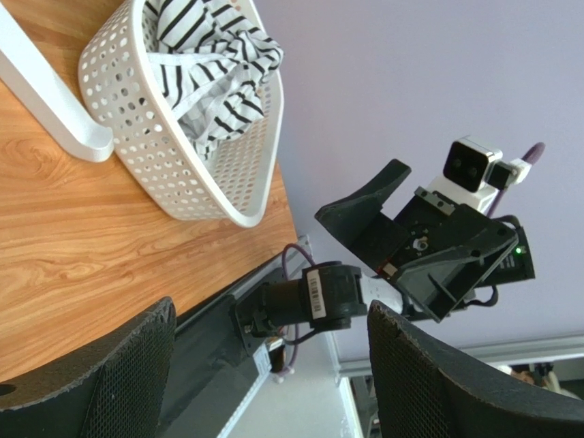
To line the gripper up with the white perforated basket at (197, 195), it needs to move 7.0 cm to the left.
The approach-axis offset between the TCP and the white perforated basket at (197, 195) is 21.9 cm.
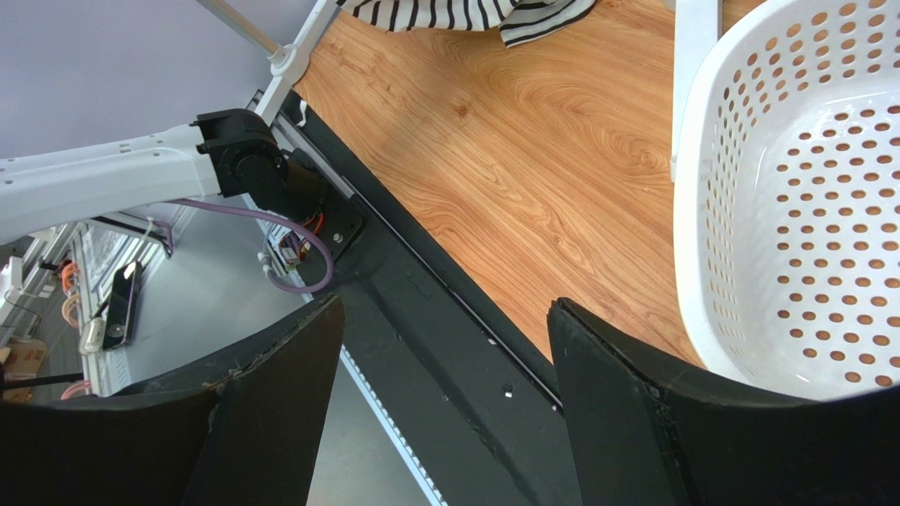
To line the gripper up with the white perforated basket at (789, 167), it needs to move 22.3 cm to the right.
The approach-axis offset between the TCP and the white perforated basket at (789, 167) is 14.4 cm.
